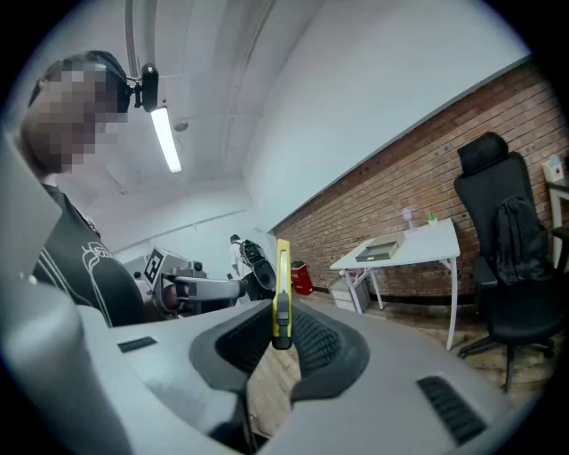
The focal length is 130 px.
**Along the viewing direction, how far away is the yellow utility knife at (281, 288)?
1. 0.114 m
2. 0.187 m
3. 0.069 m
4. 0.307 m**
1

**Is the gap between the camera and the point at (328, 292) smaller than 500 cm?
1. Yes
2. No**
1

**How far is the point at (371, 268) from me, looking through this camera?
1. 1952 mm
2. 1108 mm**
2

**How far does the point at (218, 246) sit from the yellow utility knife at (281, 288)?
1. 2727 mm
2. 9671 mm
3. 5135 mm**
1

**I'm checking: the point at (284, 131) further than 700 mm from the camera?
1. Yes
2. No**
1

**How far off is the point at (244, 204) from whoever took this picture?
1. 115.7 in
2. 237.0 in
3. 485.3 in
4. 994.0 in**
1

